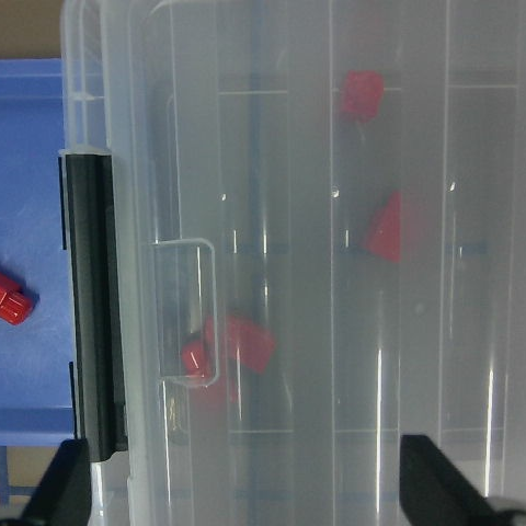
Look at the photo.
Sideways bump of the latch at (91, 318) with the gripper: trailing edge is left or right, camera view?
right
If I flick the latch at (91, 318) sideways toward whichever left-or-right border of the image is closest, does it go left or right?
left
